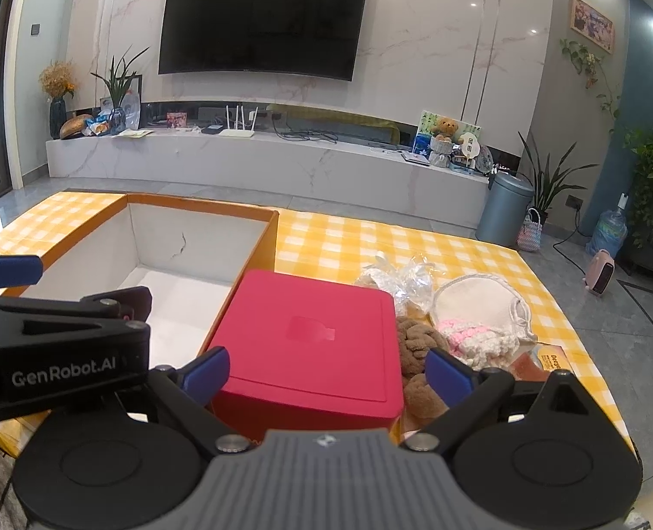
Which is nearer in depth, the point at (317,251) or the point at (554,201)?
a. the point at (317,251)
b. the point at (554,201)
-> a.
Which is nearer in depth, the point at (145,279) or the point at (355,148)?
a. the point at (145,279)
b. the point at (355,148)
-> a.
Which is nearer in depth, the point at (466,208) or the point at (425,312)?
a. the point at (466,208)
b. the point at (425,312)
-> b.
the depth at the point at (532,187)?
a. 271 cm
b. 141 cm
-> b.
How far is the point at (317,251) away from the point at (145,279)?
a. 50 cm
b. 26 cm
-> b.
